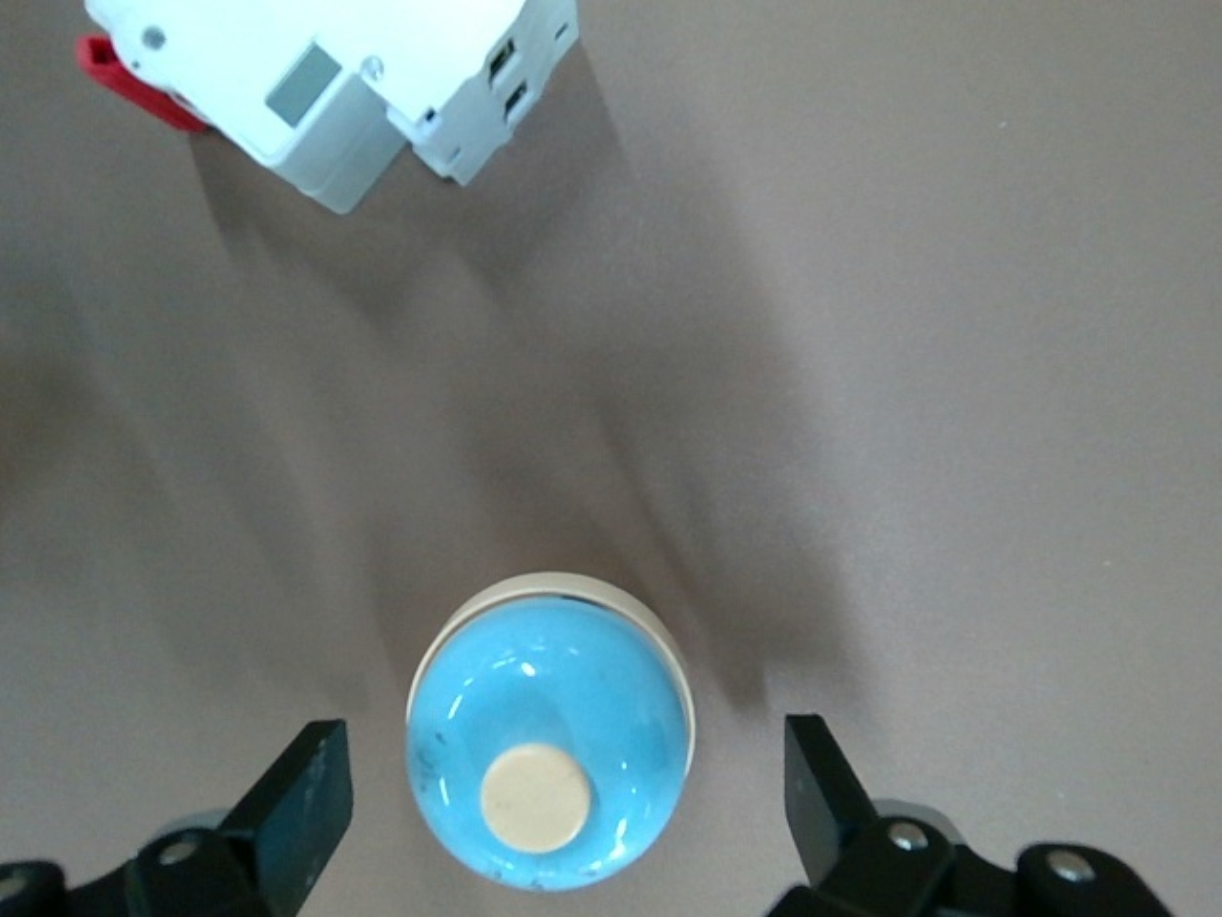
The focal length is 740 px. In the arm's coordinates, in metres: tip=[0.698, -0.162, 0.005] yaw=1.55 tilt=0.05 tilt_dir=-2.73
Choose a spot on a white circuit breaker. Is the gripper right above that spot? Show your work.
White circuit breaker: pixel (319, 86)
Spot straight below the gripper: (566, 730)
Error right in the image ≈ -0.040 m
Error up in the image ≈ 0.128 m
Image right, in the arm's axes = (cos(yaw), sin(yaw)) = (cos(1.55), sin(1.55)) = (0.021, 1.000)
Image up, in the arm's axes = (-sin(yaw), cos(yaw)) = (-1.000, 0.021)
Move = error right · image right + error up · image up = -0.040 · (0.021, 1.000) + 0.128 · (-1.000, 0.021) = (-0.129, -0.037) m
New position = tip + move = (0.698, -0.162) + (-0.129, -0.037) = (0.569, -0.199) m
Length of the move = √((-0.129)² + (-0.037)²) = 0.134 m
Lined up (within 0.02 m)? 0.134 ≥ 0.02, so no
